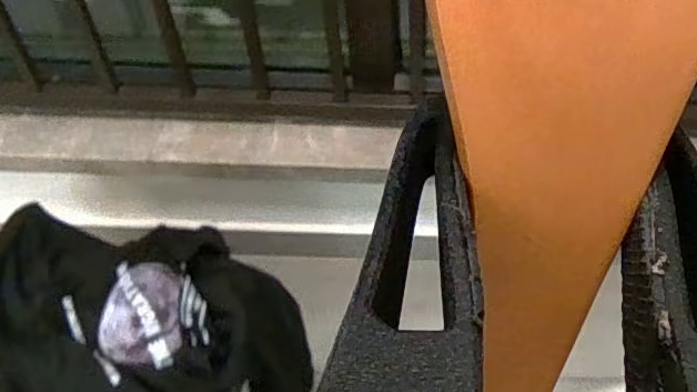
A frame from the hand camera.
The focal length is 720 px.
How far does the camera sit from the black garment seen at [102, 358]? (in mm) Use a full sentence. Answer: From the lens, the black garment seen at [102, 358] is about 947 mm away.
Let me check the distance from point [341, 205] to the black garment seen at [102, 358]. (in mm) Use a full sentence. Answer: Measured in 3D, the distance from point [341, 205] to the black garment seen at [102, 358] is 469 mm.
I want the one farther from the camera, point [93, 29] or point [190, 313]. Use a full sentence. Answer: Of point [93, 29] and point [190, 313], the camera is farther from point [93, 29].
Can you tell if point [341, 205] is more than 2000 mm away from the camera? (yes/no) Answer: no
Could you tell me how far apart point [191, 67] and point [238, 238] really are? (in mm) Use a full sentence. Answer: The segment joining point [191, 67] and point [238, 238] has a length of 330 mm.
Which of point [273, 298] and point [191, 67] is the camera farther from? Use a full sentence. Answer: For point [273, 298] versus point [191, 67], the deeper object is point [191, 67].
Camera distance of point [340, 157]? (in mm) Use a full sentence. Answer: The estimated depth of point [340, 157] from the camera is 1177 mm.
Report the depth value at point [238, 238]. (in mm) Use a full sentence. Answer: Along the camera's viewing axis, point [238, 238] is 1375 mm out.
